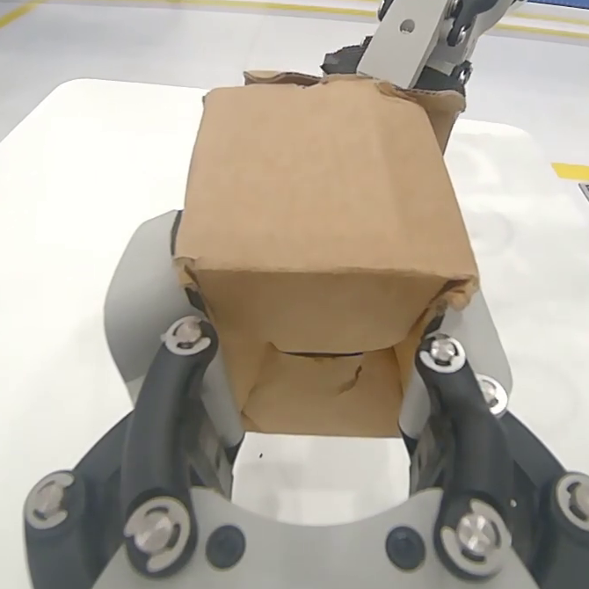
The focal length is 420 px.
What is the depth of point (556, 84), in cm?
211.5
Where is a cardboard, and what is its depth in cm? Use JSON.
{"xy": [321, 244], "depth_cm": 9.4}
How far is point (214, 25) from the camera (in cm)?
233.1
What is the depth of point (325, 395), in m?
0.122
